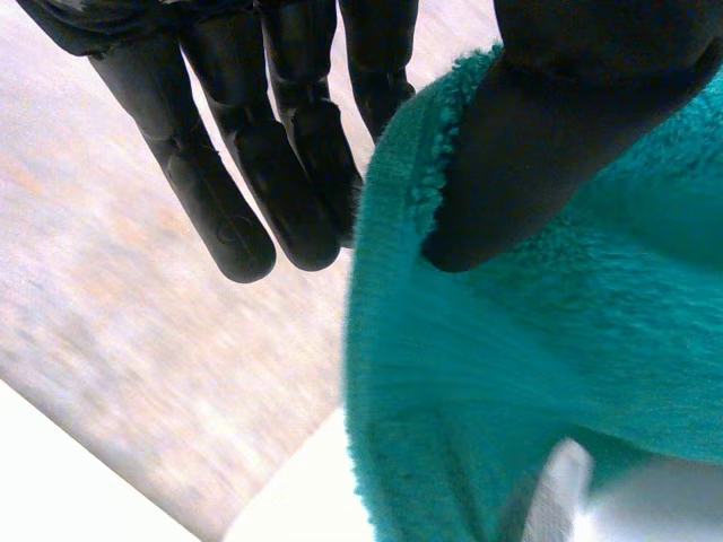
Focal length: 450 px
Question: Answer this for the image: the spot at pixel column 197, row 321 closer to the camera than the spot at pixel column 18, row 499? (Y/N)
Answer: N

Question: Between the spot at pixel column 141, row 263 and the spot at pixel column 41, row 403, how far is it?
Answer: 9.6 inches

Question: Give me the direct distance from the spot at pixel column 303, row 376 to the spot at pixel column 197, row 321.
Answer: 7.5 inches

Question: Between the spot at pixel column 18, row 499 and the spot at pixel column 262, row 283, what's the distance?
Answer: 15.4 inches

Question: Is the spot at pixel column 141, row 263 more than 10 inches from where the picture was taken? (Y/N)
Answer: Y

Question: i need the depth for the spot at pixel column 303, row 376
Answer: 28.7 inches

